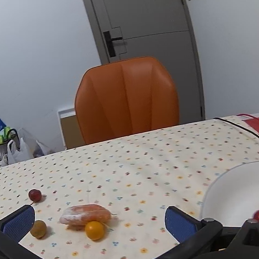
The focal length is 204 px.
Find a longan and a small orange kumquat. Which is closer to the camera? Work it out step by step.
Longan: at (38, 228), depth: about 27.9 cm
Small orange kumquat: at (94, 230), depth: about 25.1 cm
Depths: 25.1 < 27.9
Answer: small orange kumquat
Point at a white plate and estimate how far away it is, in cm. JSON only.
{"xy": [238, 188], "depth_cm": 22.6}
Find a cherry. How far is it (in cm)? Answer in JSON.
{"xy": [35, 195], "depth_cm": 36.1}
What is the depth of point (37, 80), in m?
1.752
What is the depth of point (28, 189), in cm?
41.6
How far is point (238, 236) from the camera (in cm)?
6.6
